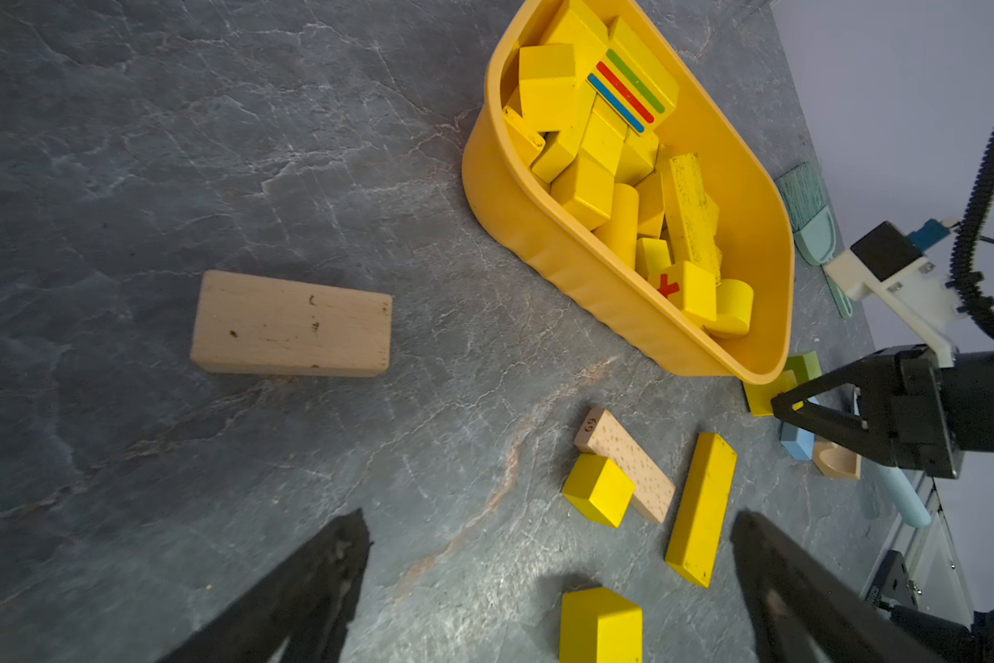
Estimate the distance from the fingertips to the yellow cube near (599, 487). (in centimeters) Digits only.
11.2
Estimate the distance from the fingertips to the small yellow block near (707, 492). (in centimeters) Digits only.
20.9
